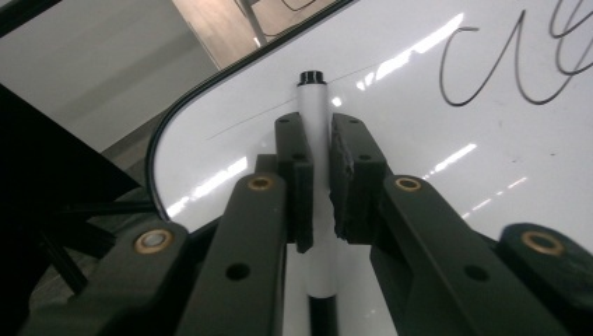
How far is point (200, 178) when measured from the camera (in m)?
0.110

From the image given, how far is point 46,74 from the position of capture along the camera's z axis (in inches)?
45.96

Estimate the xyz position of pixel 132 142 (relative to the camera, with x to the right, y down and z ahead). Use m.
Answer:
(-0.873, -0.139, 1.603)

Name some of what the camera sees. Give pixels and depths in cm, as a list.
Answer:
- white marker [312,105]: 10.1 cm

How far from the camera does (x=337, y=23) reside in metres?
0.112

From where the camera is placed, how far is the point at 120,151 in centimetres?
160.5

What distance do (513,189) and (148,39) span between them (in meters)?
1.464

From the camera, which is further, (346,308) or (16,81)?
(16,81)

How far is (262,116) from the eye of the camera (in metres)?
0.111

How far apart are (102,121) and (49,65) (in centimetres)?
32.0

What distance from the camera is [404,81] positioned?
113 millimetres

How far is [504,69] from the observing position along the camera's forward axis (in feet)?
0.374

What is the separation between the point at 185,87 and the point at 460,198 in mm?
1585

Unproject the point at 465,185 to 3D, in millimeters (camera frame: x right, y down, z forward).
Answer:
(64, 6, 114)

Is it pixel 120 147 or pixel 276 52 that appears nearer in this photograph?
pixel 276 52

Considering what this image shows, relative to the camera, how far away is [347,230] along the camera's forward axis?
0.085m

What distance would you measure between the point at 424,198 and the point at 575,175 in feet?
0.287

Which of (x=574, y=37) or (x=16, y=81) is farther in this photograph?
(x=16, y=81)
